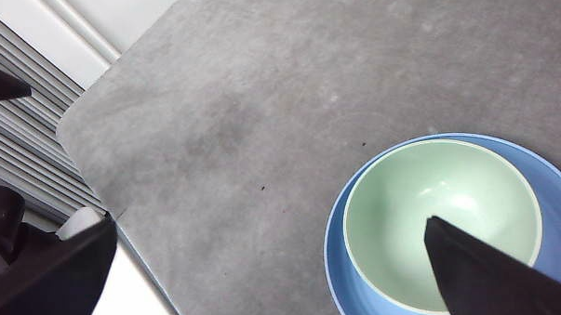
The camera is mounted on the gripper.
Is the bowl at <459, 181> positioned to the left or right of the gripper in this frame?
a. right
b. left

a

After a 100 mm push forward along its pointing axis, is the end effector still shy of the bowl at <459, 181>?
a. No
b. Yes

b

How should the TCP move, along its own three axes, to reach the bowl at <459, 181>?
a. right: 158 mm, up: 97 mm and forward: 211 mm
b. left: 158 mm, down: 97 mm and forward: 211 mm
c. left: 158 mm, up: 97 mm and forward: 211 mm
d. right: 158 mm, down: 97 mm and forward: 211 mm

d

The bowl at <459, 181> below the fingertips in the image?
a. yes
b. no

b

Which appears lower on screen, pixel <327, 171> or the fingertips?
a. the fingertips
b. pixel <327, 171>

a

